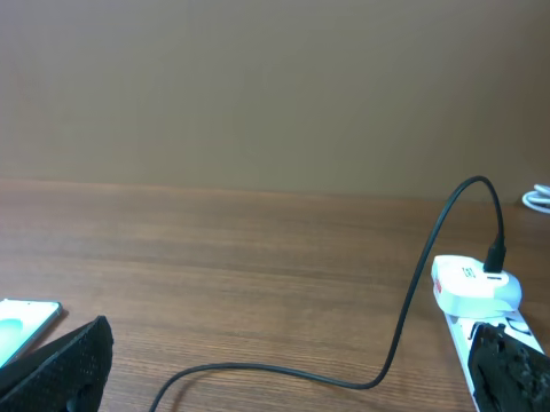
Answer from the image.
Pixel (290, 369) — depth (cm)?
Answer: 31.3 centimetres
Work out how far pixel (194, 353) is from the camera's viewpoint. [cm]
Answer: 33.1 centimetres
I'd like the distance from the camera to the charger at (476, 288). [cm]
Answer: 32.2 centimetres
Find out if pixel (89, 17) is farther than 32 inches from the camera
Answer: no
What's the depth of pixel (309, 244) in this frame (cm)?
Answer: 49.6 centimetres
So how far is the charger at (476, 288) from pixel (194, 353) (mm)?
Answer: 257 millimetres
